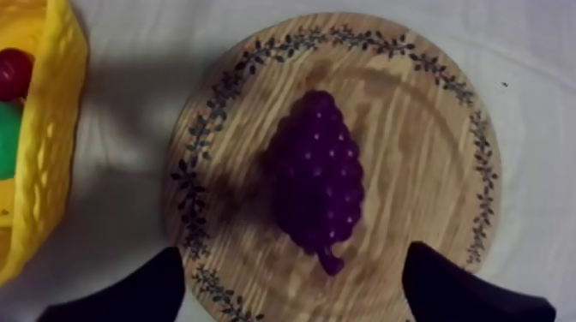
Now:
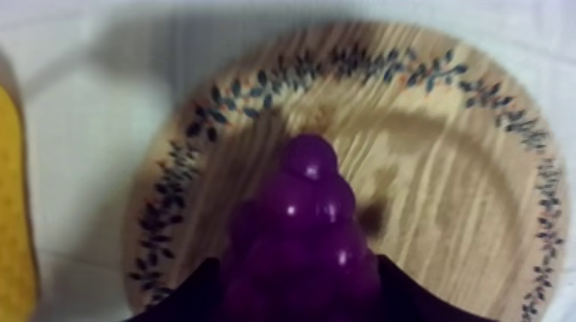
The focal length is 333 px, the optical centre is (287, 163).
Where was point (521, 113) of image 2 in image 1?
[453, 78]
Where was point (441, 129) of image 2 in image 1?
[398, 82]
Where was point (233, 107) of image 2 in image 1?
[268, 54]
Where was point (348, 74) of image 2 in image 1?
[340, 42]
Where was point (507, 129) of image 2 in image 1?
[444, 87]
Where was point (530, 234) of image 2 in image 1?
[470, 166]
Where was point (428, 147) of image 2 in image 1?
[390, 94]
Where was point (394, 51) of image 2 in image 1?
[369, 32]
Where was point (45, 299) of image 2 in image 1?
[70, 216]
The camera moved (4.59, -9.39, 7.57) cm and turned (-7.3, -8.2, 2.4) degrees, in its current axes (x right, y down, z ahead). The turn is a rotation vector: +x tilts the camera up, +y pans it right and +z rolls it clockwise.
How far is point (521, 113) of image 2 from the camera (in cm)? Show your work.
Match in image 1: (453, 78)
Lens distortion: too large to triangulate
Estimated depth ≈ 17.6 cm
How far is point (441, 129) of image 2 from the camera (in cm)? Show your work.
Match in image 1: (398, 82)
Lens distortion: too large to triangulate
Estimated depth ≈ 18.1 cm
